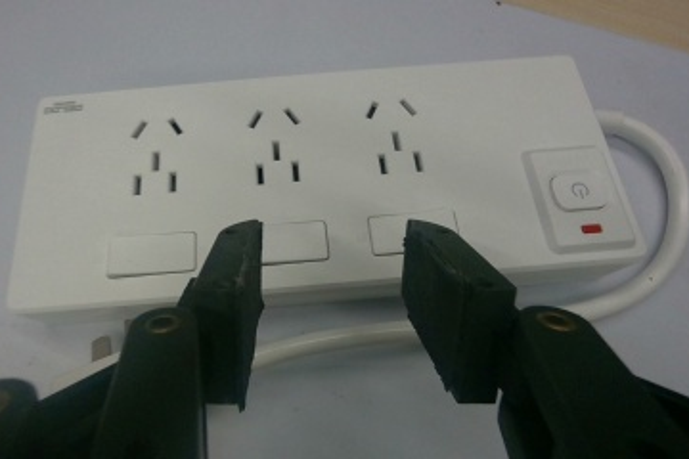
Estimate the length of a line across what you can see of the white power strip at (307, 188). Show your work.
Physical span ≈ 20.9 cm
Opposite edges: (22, 212), (613, 164)
Apparent span = √((613 - 22)² + (212 - 164)²) = 593 px
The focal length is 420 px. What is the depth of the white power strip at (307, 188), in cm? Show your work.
Distance = focal length × physical span / apparent span = 420 × 20.9 / 593 = 14.8 cm
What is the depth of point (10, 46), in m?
0.20
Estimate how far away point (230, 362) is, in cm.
7.3
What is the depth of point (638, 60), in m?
0.19
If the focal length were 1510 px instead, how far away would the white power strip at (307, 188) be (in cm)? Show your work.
Distance = focal length × physical span / apparent span = 1510 × 20.9 / 593 = 53.2 cm
